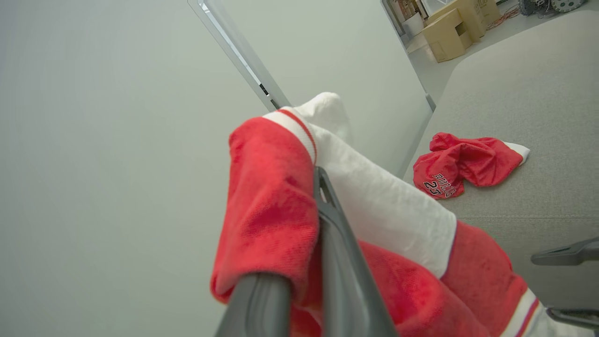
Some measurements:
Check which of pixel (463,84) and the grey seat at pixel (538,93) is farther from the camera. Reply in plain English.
Of pixel (463,84) and the grey seat at pixel (538,93), the more distant from the viewpoint is pixel (463,84).

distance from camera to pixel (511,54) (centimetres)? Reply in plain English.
From the viewpoint of this photo, pixel (511,54) is 79.2 centimetres away.

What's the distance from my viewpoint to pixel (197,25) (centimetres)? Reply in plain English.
Pixel (197,25) is at a depth of 60.0 centimetres.

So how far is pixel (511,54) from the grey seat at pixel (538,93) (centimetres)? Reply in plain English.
The grey seat at pixel (538,93) lies at a distance from pixel (511,54) of about 38.3 centimetres.

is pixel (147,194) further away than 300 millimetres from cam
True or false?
true

